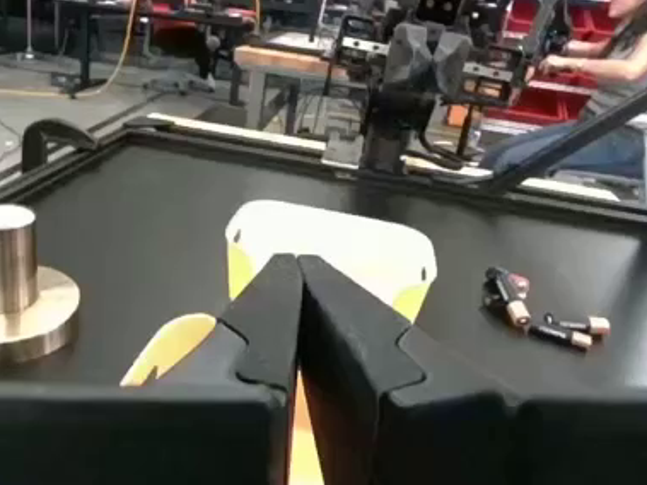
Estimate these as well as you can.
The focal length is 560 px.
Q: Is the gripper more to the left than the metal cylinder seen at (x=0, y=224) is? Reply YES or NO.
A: NO.
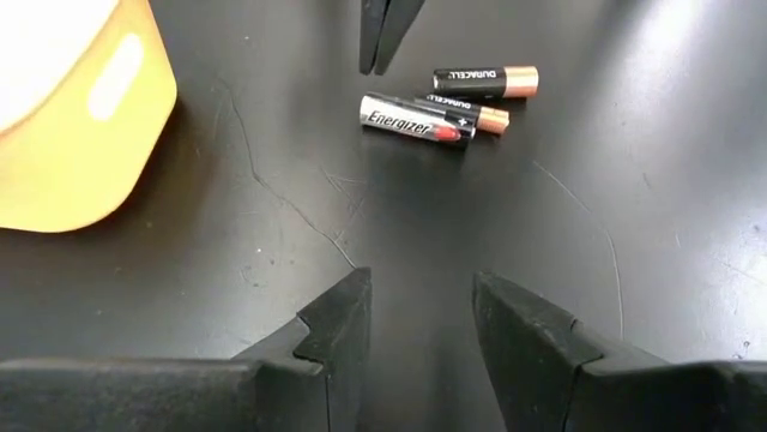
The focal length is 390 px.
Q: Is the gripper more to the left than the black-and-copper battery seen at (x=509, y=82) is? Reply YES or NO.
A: YES.
